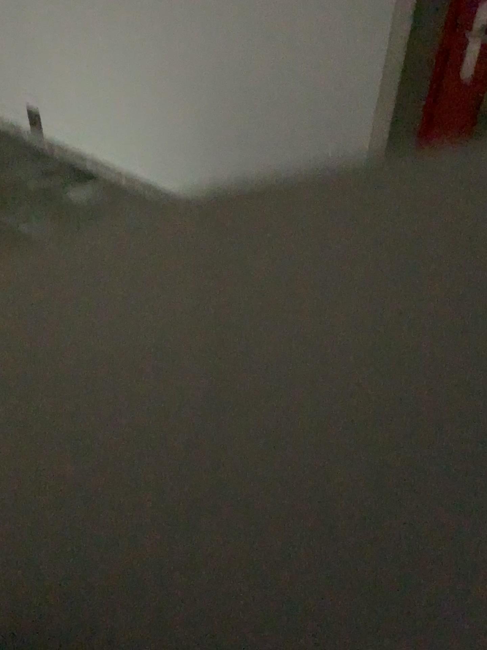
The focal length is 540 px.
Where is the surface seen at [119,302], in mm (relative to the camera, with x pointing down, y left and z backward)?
(-65, 503, -2186)

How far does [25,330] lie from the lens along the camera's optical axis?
2049mm

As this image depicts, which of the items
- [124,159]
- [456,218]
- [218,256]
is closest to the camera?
[456,218]

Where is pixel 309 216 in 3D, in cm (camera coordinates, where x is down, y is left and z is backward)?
(-44, -29, -230)

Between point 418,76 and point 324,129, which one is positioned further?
point 324,129

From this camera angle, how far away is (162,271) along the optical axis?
7.74 feet

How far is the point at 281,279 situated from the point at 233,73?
34.2 inches

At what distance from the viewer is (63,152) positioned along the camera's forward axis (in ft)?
10.6

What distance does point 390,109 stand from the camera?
1908 millimetres

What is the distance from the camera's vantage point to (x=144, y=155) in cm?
282

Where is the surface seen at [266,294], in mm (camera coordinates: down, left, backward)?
(-100, -101, -2271)

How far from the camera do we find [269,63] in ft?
6.76

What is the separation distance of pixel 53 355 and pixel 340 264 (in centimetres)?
122

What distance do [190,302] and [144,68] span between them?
1.17 metres

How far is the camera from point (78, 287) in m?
2.26

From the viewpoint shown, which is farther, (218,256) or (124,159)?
(124,159)

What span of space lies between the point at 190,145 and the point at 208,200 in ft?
0.91

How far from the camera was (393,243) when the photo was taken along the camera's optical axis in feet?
7.31

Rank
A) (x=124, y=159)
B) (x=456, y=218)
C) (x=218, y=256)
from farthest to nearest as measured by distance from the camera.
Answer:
(x=124, y=159)
(x=218, y=256)
(x=456, y=218)

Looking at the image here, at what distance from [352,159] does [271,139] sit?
0.39m

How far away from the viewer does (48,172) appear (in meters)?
3.07

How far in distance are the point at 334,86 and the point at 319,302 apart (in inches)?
32.5
